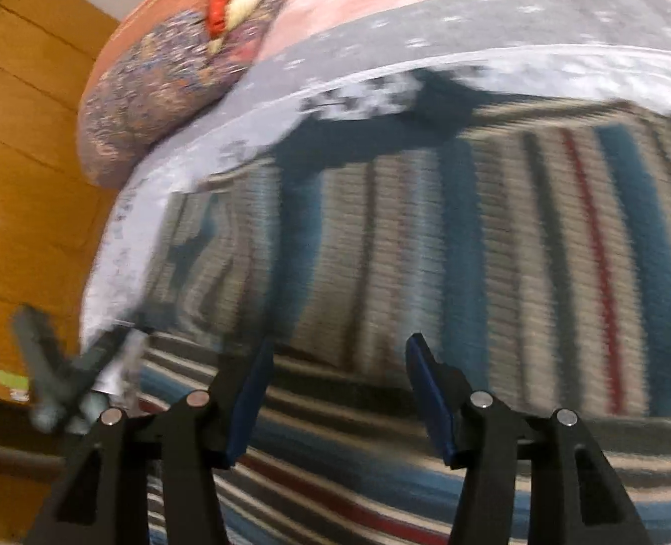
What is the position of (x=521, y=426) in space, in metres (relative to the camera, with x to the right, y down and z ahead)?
(0.050, 0.042, 0.064)

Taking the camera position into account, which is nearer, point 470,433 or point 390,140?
point 470,433

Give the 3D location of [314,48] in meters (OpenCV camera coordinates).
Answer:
(-0.029, -0.301, 0.331)

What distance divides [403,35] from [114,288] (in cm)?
62.1

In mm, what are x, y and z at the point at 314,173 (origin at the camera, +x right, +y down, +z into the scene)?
(-16, -78, 233)

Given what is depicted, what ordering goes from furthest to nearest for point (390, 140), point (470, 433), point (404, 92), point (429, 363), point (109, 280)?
point (109, 280)
point (404, 92)
point (390, 140)
point (429, 363)
point (470, 433)

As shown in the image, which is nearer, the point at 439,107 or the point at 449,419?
the point at 449,419

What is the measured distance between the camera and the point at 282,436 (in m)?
0.19

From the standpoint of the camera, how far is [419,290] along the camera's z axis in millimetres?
162

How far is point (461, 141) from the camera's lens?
17.0 centimetres

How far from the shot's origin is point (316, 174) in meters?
0.23

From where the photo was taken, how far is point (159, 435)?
0.207ft

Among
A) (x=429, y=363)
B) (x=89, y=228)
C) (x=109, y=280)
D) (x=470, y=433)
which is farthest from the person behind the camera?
(x=89, y=228)

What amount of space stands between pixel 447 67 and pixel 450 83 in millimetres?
65

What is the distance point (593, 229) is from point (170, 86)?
0.54m

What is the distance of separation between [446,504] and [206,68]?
548 mm

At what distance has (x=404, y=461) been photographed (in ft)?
0.47

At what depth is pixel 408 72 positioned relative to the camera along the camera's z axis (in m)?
0.23

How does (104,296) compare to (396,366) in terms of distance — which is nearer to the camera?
(396,366)

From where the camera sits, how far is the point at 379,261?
0.18 m

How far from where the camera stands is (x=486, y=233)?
14.6 centimetres

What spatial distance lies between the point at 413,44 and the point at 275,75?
0.676 ft

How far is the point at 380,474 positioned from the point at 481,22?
0.39 meters
